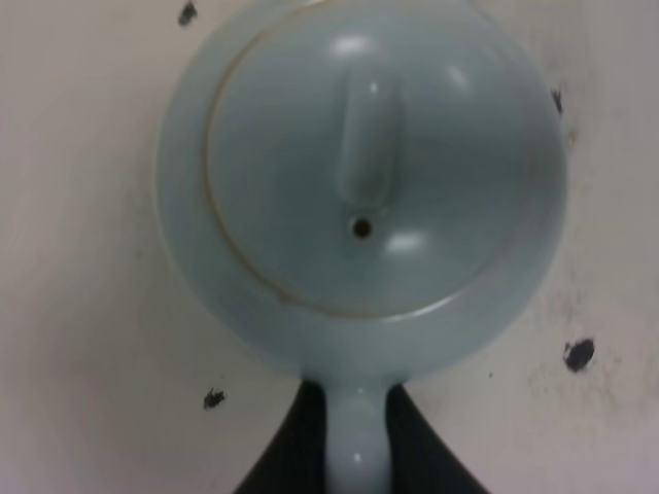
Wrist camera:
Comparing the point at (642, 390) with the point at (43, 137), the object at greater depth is the point at (43, 137).
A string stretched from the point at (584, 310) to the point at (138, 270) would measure 0.176 meters.
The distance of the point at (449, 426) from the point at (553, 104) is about 0.120 meters.
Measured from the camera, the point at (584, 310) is 0.216 meters away.
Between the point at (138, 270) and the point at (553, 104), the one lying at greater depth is the point at (138, 270).
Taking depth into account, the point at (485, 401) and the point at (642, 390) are 0.051 meters apart.
